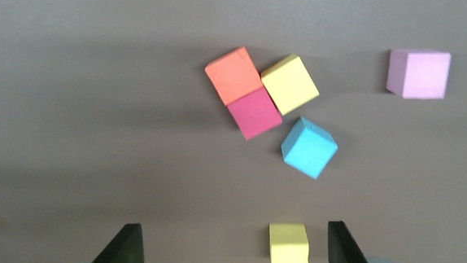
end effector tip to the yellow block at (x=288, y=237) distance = 41.3 centimeters
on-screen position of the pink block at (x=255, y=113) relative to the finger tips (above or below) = above
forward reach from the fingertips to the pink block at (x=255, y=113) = 29.5 centimeters
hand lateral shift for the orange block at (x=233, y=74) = 1.8 centimeters to the left
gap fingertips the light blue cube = 31.6 centimeters
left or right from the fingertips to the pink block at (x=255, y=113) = right
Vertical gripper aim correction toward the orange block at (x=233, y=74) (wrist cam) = up
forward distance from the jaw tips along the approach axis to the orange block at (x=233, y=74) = 28.6 centimeters
